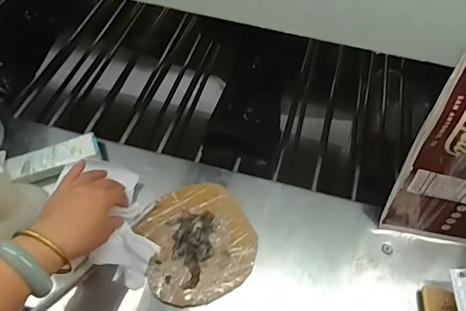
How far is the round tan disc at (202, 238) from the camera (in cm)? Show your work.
Opposite edges: (134, 232), (256, 232)
Physical size ≈ 15.9 cm
Size in the image = 256 − 134 = 122 px
Focal length ≈ 420 px
Distance = focal length × physical size ÷ size in the image = 420 × 15.9 ÷ 122 = 54.7 cm
